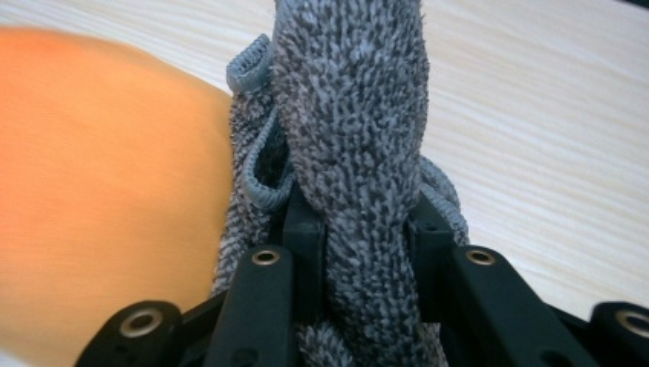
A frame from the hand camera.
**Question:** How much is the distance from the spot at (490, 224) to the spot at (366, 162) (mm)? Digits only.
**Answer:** 164

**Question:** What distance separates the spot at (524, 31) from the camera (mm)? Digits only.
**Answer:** 305

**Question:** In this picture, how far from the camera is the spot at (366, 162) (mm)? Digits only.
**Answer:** 72

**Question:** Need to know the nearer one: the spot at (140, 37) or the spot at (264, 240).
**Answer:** spot at (264, 240)

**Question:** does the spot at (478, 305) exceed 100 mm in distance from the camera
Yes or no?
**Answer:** No.

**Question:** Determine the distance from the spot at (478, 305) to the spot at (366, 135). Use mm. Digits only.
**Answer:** 38

